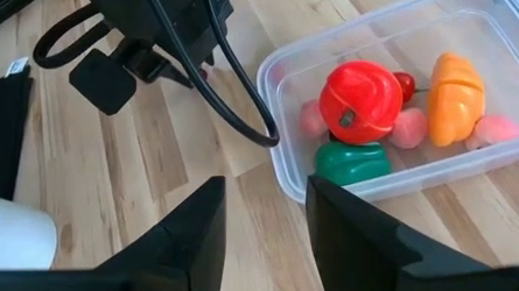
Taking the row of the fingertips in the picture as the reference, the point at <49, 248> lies below it.
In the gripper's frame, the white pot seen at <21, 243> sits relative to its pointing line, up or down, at 7.1 inches down.
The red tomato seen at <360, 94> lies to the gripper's right.
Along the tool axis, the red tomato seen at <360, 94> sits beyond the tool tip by 6.2 inches.
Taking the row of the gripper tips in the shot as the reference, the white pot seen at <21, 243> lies below it.
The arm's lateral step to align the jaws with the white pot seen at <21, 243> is 8.7 inches to the left.
